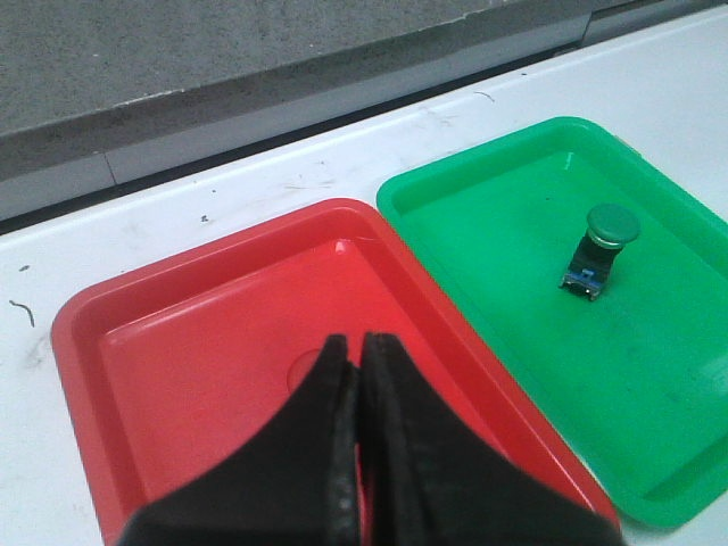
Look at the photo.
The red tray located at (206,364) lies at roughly 40.5 cm from the camera.
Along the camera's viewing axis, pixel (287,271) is 46.3 cm out.
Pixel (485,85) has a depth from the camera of 64.5 cm.
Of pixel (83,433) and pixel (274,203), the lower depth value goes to pixel (83,433).
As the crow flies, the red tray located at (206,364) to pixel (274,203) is 17.0 cm.
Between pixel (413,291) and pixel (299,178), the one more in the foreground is pixel (413,291).
